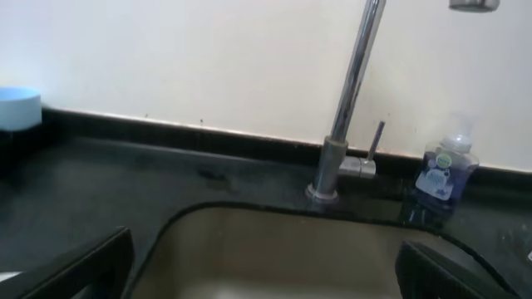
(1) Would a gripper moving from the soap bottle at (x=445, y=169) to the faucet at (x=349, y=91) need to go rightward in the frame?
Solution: No.
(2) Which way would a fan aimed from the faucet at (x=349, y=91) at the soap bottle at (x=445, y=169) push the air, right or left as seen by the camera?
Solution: Right.
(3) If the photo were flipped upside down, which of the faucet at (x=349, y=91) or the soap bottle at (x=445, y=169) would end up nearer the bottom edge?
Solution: The faucet.
